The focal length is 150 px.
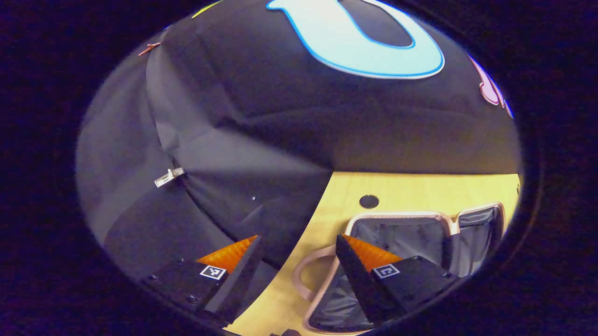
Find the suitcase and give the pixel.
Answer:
[402,233]

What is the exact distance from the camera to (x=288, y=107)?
29.3 centimetres

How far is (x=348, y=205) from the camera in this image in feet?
1.145

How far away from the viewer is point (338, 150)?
0.356 m

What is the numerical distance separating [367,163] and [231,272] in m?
0.375

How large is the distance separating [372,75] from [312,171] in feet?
1.064

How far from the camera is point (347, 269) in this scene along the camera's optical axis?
0.307 ft

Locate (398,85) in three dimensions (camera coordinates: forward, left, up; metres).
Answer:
(0.176, -0.163, 0.165)

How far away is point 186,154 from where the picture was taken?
48.0cm

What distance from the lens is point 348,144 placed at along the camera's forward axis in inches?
13.02

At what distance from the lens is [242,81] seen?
0.903ft

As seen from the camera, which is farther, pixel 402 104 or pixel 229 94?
pixel 229 94

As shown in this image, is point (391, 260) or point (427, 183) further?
point (427, 183)

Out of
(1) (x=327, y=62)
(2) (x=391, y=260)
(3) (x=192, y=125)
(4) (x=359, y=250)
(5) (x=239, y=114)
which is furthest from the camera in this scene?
(3) (x=192, y=125)

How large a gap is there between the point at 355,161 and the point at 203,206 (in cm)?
62.4

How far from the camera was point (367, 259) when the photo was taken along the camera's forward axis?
0.086 meters

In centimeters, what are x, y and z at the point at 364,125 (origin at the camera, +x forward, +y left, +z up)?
(27.5, -12.6, 10.5)

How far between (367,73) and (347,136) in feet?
0.550
